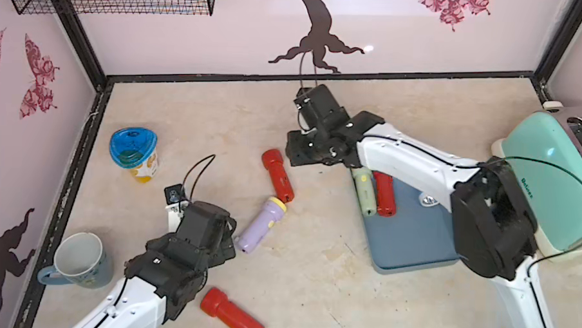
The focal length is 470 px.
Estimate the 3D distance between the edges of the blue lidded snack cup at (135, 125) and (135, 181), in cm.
12.0
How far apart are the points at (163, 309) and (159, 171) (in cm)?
51.5
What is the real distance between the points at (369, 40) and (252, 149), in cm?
42.4
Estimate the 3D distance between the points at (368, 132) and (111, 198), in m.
0.630
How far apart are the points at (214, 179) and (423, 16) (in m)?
0.643
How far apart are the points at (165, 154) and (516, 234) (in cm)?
77.3
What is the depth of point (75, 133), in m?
1.172
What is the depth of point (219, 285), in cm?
88.4
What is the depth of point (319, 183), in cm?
102.9
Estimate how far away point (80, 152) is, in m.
1.144
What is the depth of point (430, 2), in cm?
114.0
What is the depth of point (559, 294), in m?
0.881
